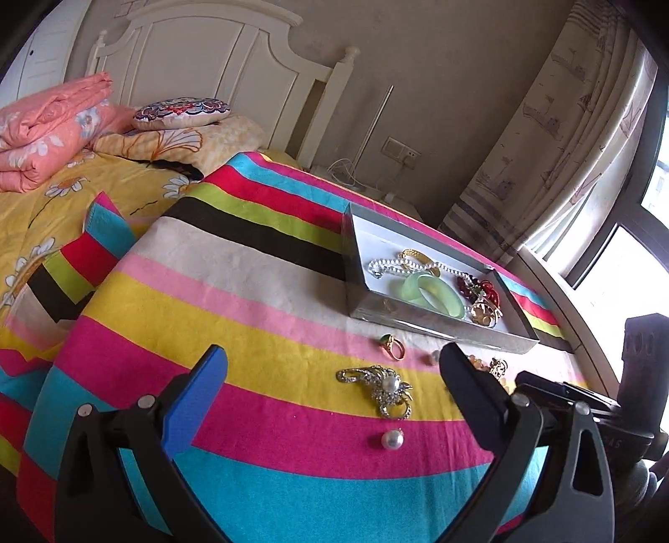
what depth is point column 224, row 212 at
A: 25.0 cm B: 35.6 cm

A

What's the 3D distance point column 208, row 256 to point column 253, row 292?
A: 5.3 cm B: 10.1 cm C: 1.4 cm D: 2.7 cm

A

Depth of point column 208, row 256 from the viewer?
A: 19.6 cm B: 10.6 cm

A

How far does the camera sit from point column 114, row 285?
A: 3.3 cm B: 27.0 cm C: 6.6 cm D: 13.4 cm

D

